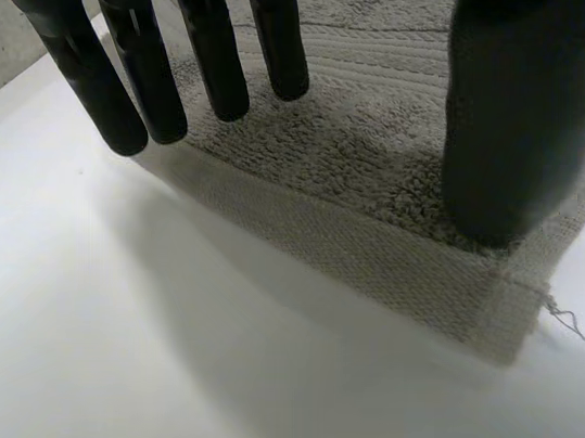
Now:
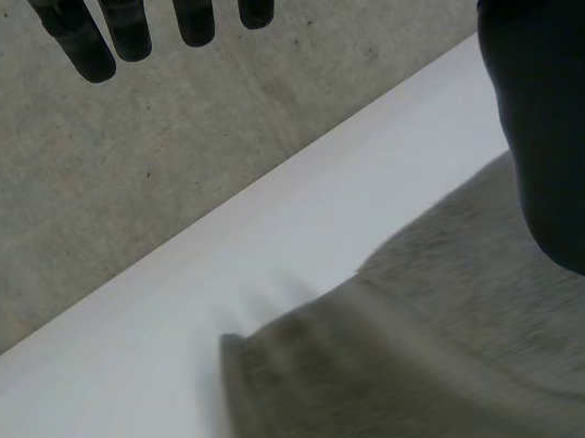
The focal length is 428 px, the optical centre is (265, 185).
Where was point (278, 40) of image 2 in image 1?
out of view
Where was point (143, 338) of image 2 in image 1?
out of view
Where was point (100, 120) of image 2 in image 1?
out of view
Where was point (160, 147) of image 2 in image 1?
out of view
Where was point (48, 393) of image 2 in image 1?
out of view
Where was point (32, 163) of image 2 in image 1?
out of view
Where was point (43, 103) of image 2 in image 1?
out of view
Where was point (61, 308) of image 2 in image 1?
out of view
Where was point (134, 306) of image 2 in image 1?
out of view
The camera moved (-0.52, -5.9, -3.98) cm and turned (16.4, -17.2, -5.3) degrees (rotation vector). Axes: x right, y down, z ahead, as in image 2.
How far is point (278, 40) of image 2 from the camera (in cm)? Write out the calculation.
In image 1: out of view, so can't triangulate
Depth: about 67.1 cm
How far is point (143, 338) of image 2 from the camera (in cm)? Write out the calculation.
In image 1: out of view, so can't triangulate
Depth: about 38.0 cm
